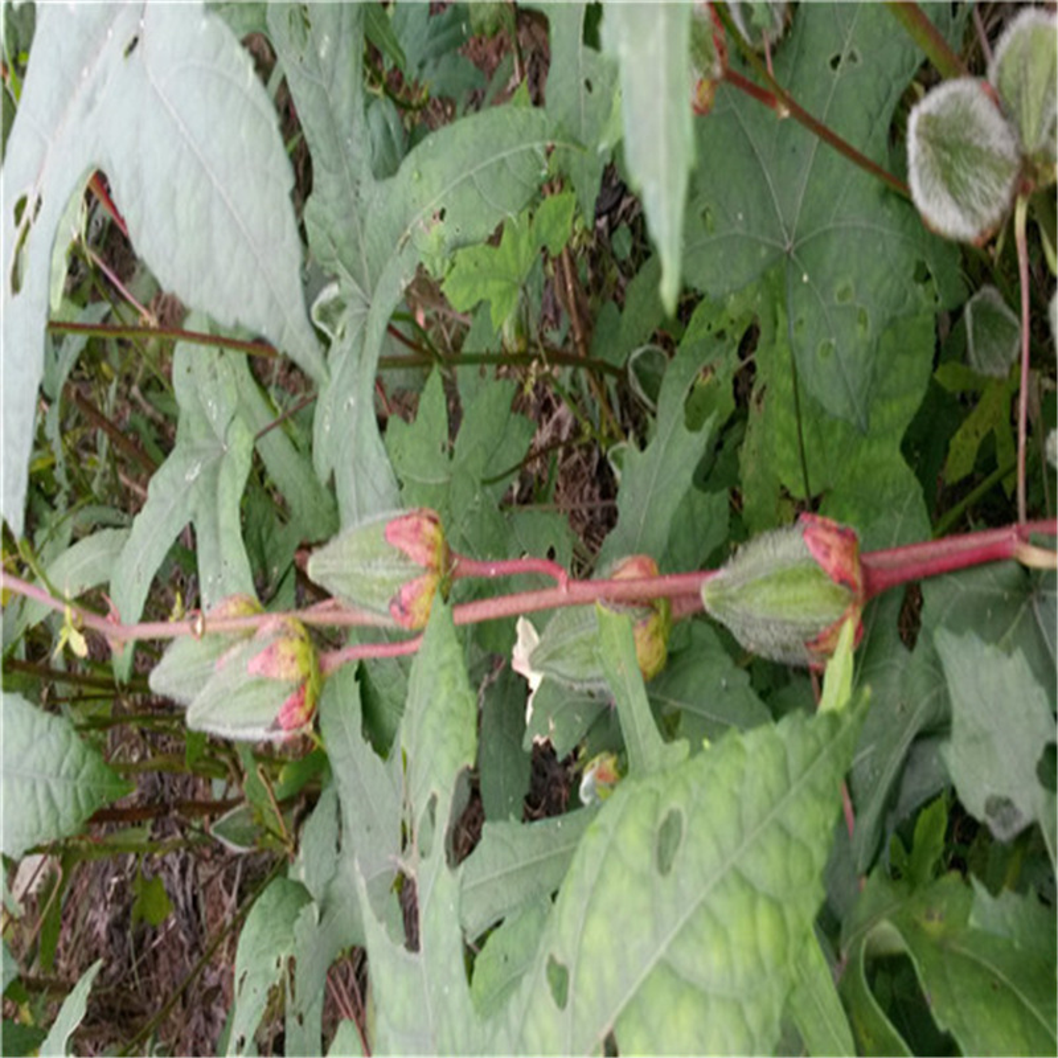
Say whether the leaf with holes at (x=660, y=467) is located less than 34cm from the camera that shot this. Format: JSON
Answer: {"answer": false}
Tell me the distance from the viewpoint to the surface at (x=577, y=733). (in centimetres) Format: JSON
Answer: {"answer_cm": 48.2}
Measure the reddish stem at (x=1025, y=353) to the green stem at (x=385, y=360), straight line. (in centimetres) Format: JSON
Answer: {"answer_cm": 20.0}
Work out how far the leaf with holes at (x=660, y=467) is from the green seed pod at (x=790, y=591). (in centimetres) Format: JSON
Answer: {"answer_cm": 7.7}
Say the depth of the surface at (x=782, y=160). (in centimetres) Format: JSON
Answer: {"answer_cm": 46.7}
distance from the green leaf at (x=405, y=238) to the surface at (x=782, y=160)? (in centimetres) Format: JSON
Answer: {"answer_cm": 8.7}
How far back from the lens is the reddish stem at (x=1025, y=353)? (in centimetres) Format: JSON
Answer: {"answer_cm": 40.1}
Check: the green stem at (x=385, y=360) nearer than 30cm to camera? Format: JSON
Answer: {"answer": false}
